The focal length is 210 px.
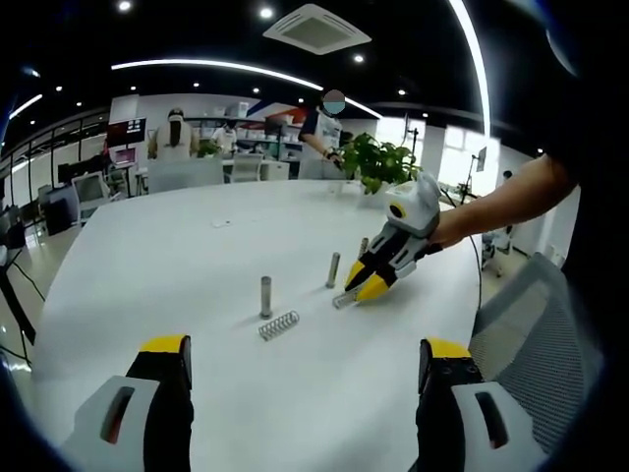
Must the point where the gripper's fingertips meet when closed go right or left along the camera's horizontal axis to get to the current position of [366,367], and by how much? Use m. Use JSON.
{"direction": "right", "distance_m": 0.055}

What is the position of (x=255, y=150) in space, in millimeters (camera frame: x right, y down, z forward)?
(-1234, -2009, 4126)

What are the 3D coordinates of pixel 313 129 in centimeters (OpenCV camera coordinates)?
(1.3, -85.6, 140.5)

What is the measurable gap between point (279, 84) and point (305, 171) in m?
4.36

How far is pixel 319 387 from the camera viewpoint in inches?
6.44

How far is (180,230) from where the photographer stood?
1.464ft

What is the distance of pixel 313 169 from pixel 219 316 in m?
1.52

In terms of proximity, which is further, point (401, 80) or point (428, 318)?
point (401, 80)

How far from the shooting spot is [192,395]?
12.8cm

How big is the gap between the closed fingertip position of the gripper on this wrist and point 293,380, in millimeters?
95

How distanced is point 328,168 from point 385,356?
150.7cm

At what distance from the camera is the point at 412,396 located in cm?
14.9

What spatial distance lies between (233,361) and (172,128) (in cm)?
228.8

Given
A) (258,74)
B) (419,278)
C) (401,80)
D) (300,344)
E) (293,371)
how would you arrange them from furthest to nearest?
(258,74) → (401,80) → (419,278) → (300,344) → (293,371)

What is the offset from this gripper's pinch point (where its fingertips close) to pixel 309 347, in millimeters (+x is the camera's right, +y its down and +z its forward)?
(-6, 58, 95)

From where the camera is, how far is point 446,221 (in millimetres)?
265

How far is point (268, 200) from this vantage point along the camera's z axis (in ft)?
2.60

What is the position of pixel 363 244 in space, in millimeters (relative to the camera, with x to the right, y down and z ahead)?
(98, 3, 383)

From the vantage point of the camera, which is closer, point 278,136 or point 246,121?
point 278,136

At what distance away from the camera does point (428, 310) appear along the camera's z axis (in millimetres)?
281

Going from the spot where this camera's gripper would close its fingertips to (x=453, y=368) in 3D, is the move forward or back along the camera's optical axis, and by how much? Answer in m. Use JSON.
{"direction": "back", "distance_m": 0.054}

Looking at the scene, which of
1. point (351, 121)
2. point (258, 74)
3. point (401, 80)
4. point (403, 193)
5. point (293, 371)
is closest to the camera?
point (293, 371)

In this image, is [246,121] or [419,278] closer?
[419,278]

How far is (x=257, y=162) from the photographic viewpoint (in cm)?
280.2

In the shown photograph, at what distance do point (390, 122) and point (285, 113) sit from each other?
2.87 metres

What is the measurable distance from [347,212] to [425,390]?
2.324 feet

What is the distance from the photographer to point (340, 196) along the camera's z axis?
1.01 m
